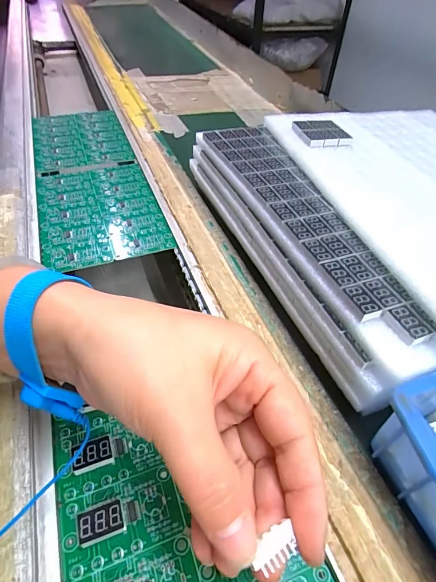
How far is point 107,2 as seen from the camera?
1.341m

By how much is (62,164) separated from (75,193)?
87mm

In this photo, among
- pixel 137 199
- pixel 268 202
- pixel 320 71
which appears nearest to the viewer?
pixel 268 202

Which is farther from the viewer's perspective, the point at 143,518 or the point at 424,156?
the point at 424,156

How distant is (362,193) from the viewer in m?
0.296

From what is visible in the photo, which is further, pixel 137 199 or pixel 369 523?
pixel 137 199

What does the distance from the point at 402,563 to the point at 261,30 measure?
2.599 m

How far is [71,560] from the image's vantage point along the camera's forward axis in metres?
0.178

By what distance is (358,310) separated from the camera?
0.204m

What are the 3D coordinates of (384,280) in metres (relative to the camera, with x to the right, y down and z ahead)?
(0.105, -0.006, 0.222)

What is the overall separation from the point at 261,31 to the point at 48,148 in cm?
218.8

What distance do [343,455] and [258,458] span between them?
0.264 ft

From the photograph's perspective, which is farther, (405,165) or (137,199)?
(137,199)

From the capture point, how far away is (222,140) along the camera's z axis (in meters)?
0.355

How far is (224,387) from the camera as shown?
144 millimetres

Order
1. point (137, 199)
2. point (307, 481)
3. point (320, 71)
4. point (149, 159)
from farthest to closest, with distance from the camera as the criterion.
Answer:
point (320, 71), point (149, 159), point (137, 199), point (307, 481)

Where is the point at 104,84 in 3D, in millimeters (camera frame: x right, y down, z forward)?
(-231, -422, 718)

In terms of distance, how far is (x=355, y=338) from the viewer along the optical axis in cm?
20.6

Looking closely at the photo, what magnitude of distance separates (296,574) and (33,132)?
0.618 meters

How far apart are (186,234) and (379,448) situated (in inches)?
9.62

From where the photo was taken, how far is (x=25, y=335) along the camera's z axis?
15.8cm

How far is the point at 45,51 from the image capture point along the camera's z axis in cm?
132.2

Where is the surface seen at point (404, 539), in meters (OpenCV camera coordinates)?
(0.095, 0.127, 0.179)
